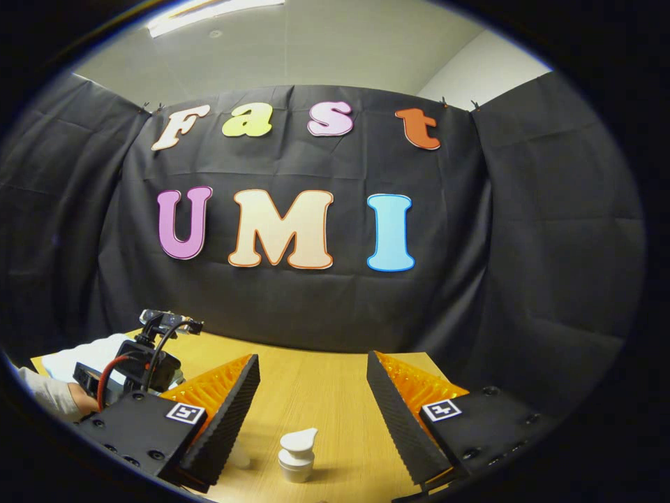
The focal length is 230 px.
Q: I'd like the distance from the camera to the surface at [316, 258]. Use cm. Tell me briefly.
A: Roughly 75.8 centimeters.
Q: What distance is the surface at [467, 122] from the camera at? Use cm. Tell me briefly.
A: 78.1 centimeters from the camera.
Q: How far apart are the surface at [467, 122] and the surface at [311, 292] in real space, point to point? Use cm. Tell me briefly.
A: 116.1 centimeters
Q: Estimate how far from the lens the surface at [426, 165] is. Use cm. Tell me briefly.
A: 77.0 centimeters, roughly.
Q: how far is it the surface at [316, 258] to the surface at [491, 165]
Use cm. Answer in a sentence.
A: It comes to 87.3 centimeters.
